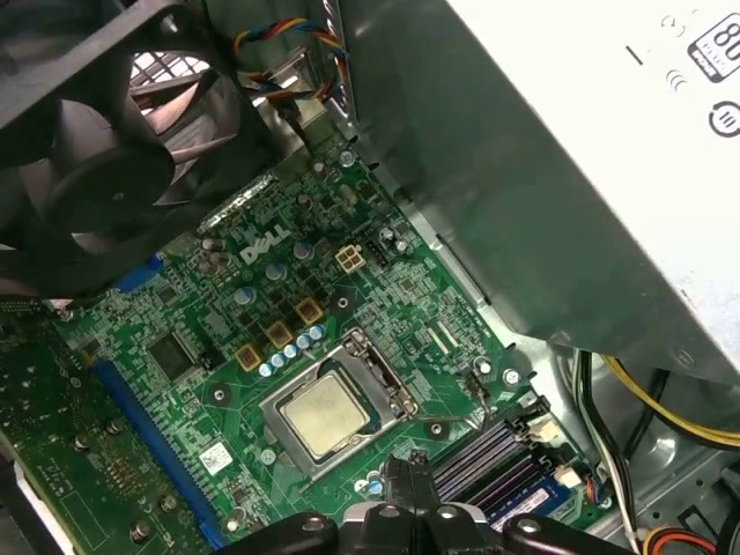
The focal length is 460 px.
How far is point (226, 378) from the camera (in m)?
0.223
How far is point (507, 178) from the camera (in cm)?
11.3
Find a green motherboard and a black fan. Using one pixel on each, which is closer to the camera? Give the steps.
Green motherboard: at (302, 346), depth ≈ 21.5 cm
Black fan: at (104, 182), depth ≈ 12.0 cm
Compare the depths: 12.0 < 21.5
Closer: black fan
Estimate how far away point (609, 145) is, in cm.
8.2
